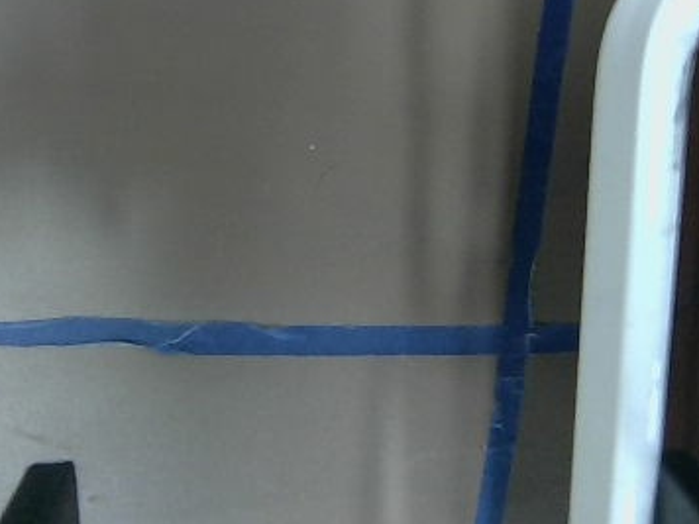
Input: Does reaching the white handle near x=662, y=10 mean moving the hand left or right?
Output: right
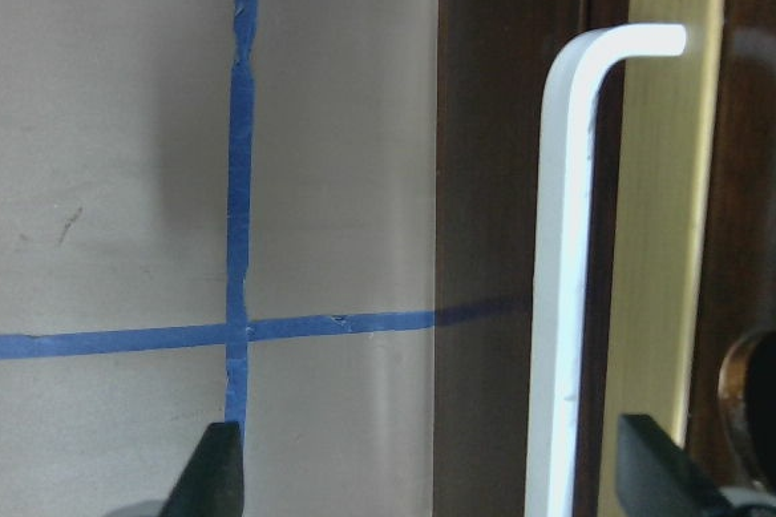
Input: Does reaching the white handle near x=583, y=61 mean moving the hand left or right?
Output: right
